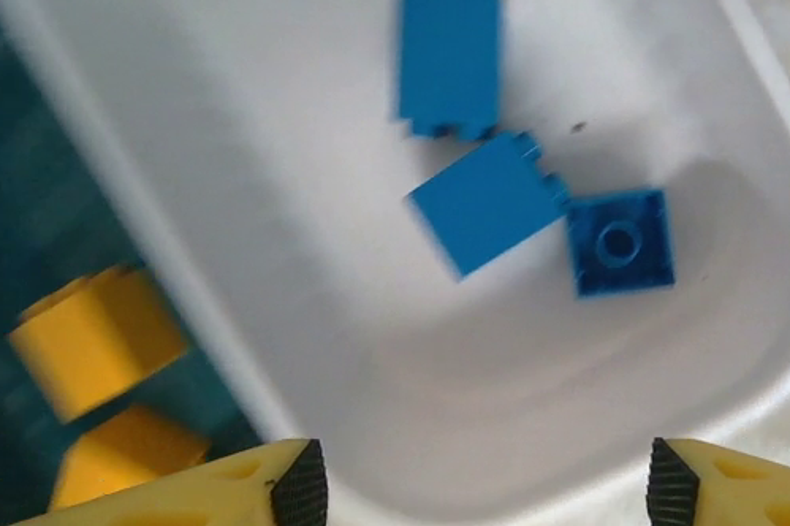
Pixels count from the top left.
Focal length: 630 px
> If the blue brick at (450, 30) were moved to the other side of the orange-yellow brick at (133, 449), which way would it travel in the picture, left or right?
left
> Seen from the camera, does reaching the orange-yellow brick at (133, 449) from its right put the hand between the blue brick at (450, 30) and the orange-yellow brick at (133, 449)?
yes
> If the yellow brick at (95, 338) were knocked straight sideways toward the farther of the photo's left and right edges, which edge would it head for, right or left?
right
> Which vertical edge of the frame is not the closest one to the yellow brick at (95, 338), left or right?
right
